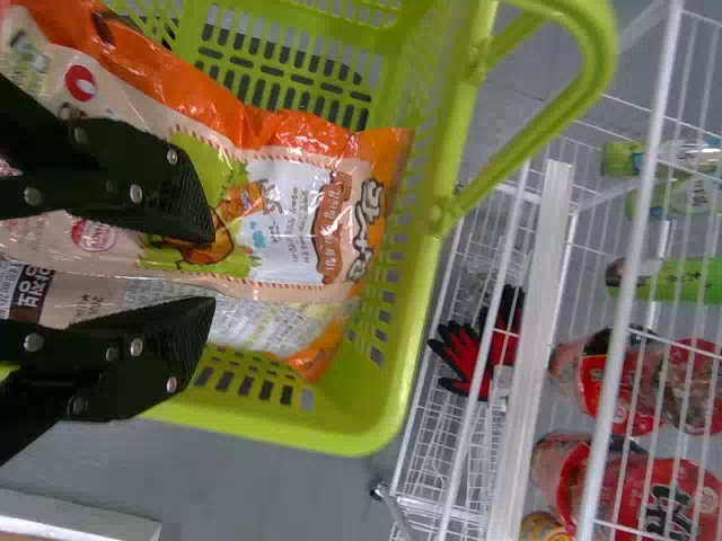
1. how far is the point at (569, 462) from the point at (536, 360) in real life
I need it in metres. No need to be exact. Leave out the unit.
0.15
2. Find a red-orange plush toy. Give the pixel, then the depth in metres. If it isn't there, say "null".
null
